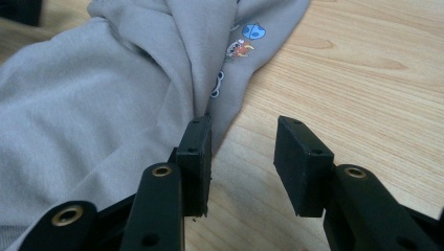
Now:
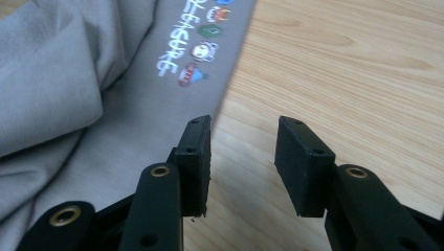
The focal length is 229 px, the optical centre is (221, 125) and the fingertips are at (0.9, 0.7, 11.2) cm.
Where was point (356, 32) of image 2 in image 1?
[336, 36]
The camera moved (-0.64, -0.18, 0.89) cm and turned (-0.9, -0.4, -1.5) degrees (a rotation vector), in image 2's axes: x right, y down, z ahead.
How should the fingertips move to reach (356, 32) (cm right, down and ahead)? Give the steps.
In image 1: (336, 36)
Lens distortion: small
With the camera's turn undone = (336, 36) rotated by (0.9, 0.4, 1.5) degrees = (341, 35)
Parallax in x = 341 - 356 = -15 px
Pixels from centre = 341 - 221 = 120 px
Depth = (focal length * move right - pixels from centre * move ahead) / parallax = (229 * (-0.64) - 120 * 0.89) / (-15) = (-146.56 - 106.8) / (-15) = -253.36 / (-15) = 16.9 cm
Right of the camera = (x - centre x) * depth / focal length = (356 - 221) * 16.9 / 229 = 10.0 cm
Down from the camera = (y - centre y) * depth / focal length = (32 - 125) * 16.9 / 229 = -6.9 cm
From the fingertips = (right, down, depth) - fingertips = (10.0, -6.9, 16.9) - (0.9, 0.7, 11.2) = (9.1, -7.6, 5.7) cm
Between the fingers? no
